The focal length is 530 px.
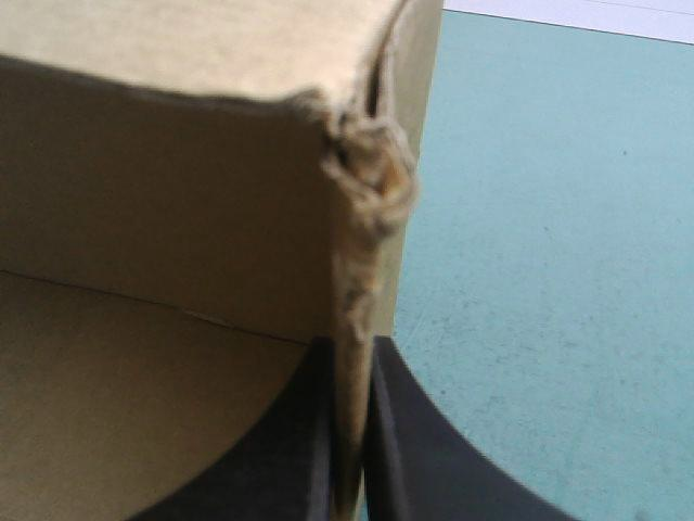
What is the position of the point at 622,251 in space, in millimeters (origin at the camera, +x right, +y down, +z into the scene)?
(151, 9, 293)

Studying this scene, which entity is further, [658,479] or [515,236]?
[515,236]

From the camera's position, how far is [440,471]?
71 millimetres

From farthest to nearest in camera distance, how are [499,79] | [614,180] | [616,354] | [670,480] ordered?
[499,79], [614,180], [616,354], [670,480]

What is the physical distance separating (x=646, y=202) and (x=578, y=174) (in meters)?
0.04

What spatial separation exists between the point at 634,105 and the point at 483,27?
13.0 cm

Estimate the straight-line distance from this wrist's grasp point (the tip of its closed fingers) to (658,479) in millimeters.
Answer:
175

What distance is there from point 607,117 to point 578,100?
0.92 inches

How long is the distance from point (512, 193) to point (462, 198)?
0.03 meters

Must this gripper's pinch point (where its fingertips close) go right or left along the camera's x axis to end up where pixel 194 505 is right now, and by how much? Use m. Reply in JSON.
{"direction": "left", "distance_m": 0.018}

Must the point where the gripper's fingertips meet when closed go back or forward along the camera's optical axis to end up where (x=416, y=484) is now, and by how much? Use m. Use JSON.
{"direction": "back", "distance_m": 0.055}

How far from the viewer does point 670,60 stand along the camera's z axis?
40.2 centimetres

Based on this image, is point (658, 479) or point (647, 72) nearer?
point (658, 479)

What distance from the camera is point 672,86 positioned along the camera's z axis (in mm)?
383

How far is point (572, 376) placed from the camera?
0.817 ft

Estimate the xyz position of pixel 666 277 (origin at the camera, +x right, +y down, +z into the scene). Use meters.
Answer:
(0.168, 0.022, 0.284)

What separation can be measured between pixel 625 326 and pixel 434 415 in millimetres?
217

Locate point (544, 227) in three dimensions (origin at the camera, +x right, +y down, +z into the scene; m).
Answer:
(0.112, -0.004, 0.304)

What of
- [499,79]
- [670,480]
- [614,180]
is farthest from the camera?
[499,79]

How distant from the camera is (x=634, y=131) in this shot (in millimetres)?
353

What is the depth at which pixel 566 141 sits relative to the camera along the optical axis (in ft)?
1.14

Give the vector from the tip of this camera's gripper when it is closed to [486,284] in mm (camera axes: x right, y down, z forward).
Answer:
(72, -6, 157)

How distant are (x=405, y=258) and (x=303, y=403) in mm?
203

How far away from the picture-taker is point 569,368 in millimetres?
251

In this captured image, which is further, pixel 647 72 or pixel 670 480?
pixel 647 72

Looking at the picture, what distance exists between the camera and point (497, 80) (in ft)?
1.26

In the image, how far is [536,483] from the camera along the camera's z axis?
220mm
